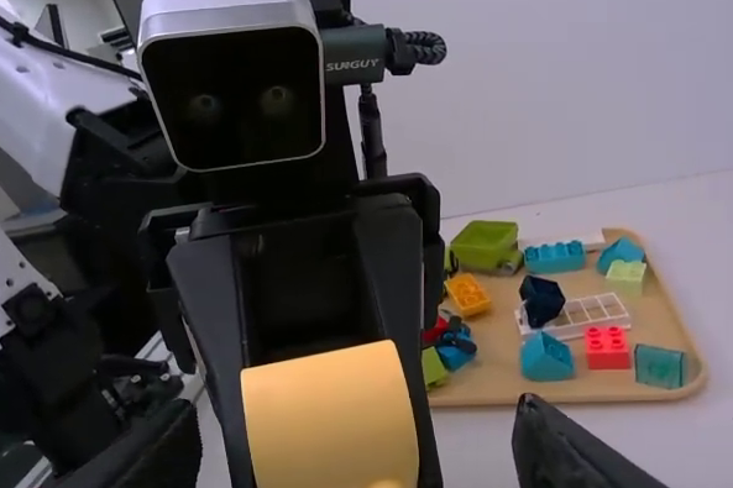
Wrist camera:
How close are the fingertips to the yellow block at (329, 415), distance-wise?
Answer: 0.7 centimetres
